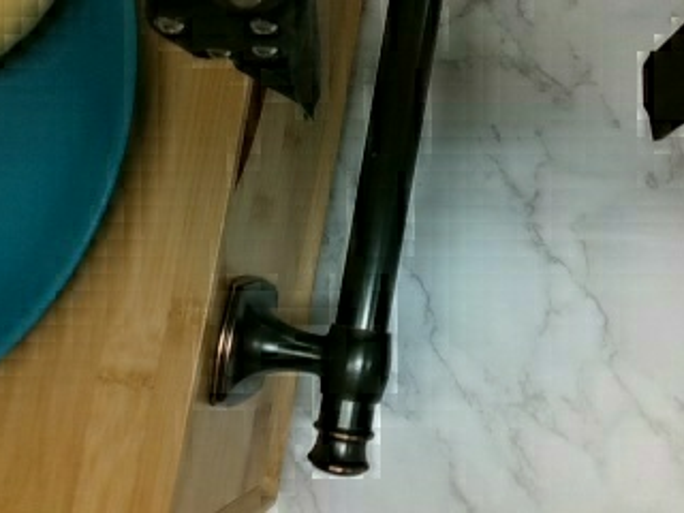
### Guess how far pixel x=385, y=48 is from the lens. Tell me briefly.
Close to 0.262 m.

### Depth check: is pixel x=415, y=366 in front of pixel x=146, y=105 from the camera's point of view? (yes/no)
no

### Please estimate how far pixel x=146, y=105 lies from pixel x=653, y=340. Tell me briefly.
~0.248 m

